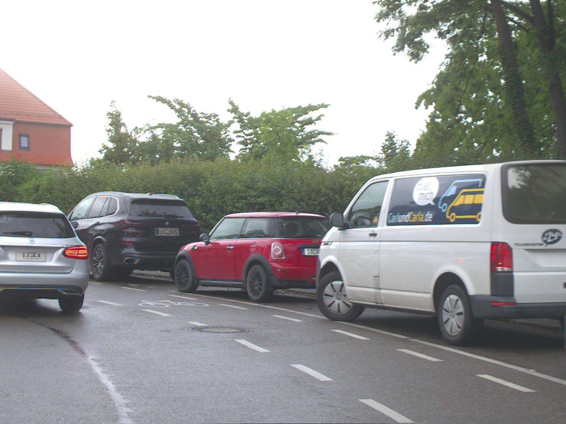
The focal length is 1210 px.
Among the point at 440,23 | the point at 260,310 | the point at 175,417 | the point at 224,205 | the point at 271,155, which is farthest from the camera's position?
the point at 271,155

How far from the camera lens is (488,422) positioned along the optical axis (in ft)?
29.2

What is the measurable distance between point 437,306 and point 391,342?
88 centimetres

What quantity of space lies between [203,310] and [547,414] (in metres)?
9.27

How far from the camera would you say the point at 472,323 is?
42.7 ft

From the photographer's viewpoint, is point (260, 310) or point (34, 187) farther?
point (34, 187)

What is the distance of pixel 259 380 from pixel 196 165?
25.4 meters

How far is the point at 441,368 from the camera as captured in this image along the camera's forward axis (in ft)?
38.8

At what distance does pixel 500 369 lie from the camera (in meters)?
11.8

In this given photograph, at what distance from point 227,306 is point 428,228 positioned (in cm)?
573

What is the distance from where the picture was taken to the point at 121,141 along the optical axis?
37839mm

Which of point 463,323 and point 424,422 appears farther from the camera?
point 463,323

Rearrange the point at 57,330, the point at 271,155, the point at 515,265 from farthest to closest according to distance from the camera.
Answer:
the point at 271,155
the point at 57,330
the point at 515,265

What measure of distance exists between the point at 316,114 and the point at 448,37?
1384 centimetres

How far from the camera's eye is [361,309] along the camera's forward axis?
15.4 m

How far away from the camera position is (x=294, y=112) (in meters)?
30.7

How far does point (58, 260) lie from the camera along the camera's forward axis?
15.0 m

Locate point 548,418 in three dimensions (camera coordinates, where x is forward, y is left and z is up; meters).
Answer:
(9.09, -1.99, -1.54)

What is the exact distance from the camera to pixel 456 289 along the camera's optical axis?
1346 centimetres

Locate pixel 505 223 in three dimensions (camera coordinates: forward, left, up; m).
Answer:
(12.50, -2.30, -0.12)

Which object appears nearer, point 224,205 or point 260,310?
point 260,310

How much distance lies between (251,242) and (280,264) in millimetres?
995

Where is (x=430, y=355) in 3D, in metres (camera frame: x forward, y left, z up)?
(12.90, -1.57, -1.52)
